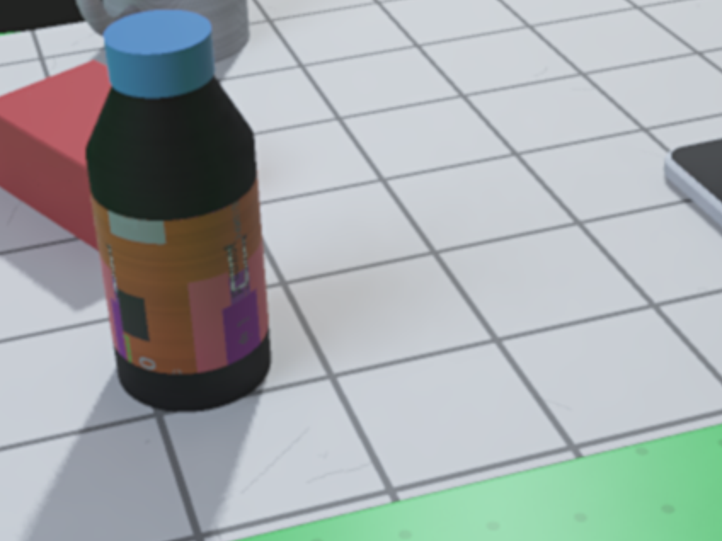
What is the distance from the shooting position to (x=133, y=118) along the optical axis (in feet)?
1.262

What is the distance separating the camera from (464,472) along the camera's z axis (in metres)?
0.405

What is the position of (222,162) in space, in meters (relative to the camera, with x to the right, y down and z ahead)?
(-0.039, -0.030, 0.391)

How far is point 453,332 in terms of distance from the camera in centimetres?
46.1

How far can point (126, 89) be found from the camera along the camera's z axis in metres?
0.382

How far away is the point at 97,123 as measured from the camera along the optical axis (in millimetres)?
397

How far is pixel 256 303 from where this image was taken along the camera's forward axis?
0.424 meters

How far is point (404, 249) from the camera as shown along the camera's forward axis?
1.651 feet

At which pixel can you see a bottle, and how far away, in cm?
(177, 220), 39.2 cm

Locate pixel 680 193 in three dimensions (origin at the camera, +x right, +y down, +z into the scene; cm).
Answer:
(11.8, -2.9, 53.0)

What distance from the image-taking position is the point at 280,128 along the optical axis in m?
0.583
